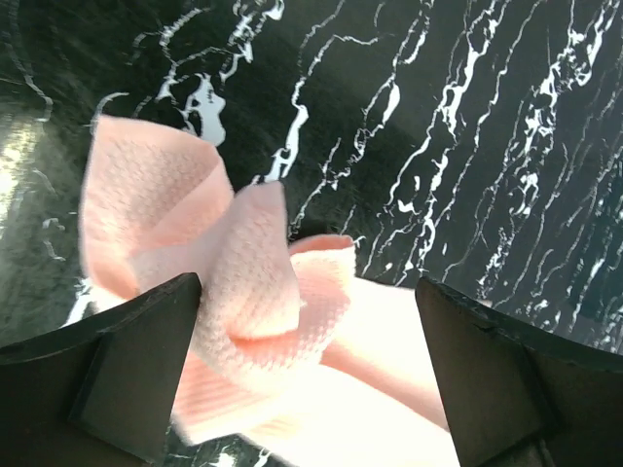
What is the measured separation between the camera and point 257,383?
153 millimetres

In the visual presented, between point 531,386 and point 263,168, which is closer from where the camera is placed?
point 531,386

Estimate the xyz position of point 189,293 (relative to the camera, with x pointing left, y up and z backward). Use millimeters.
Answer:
(45, -21, -138)

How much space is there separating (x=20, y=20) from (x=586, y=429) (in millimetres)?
239

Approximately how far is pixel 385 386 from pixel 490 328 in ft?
0.804

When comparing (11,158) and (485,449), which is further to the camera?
(11,158)

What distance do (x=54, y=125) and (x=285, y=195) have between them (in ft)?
0.418

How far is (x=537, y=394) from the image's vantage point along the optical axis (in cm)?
7.4

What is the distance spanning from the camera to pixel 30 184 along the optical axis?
0.182 m

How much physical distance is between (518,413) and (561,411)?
0.56 inches

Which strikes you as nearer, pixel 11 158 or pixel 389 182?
pixel 11 158

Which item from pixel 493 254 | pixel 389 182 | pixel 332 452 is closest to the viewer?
pixel 389 182

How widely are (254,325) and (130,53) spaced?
5.81 inches

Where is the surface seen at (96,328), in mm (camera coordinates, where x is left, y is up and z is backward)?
(51, -21, -88)

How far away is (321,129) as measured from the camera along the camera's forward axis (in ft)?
0.800

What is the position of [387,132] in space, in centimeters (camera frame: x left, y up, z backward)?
(-5.3, 7.4, -26.8)

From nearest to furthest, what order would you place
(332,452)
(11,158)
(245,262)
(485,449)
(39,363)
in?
(39,363), (485,449), (245,262), (11,158), (332,452)

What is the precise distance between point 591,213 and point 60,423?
0.503 metres

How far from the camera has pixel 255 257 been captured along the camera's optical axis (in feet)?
0.512

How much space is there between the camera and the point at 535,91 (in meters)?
0.328

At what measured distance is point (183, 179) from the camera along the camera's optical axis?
0.203 meters

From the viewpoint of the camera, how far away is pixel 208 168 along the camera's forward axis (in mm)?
208

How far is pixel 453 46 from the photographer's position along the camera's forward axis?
0.275 metres
